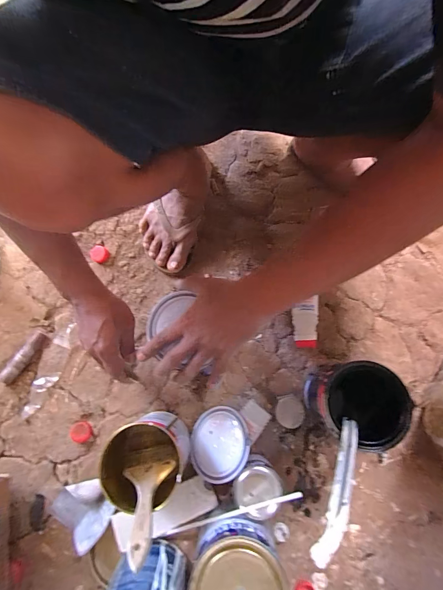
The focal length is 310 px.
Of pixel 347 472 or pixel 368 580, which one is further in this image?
pixel 368 580

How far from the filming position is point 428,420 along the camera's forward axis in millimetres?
459

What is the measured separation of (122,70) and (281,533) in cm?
59.4

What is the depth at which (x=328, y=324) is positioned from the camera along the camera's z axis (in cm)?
54.5

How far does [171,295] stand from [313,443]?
1.083 feet

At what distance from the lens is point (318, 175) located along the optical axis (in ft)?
1.857

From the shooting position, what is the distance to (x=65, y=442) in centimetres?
50.2

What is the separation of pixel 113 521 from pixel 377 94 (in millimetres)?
626

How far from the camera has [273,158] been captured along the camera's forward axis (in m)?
0.624

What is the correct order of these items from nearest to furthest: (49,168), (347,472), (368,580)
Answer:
(49,168) → (347,472) → (368,580)

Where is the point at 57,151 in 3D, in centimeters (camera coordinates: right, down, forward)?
(-10.6, -9.2, 19.8)

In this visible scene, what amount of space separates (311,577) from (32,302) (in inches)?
25.14

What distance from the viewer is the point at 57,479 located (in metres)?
0.490

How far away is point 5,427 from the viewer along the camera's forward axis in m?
0.510

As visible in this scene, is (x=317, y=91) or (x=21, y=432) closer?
(x=317, y=91)

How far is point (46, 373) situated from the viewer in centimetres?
53.3

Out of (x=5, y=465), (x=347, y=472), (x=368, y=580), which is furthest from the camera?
(x=5, y=465)

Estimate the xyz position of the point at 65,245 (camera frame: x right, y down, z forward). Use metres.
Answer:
(-0.198, -0.063, 0.388)

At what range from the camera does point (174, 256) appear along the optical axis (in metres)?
0.557

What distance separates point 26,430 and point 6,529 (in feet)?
0.437

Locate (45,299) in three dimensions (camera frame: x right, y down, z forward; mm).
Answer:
(-328, 9, 571)

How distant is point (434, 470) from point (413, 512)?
71 mm

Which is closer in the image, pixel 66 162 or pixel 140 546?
pixel 66 162
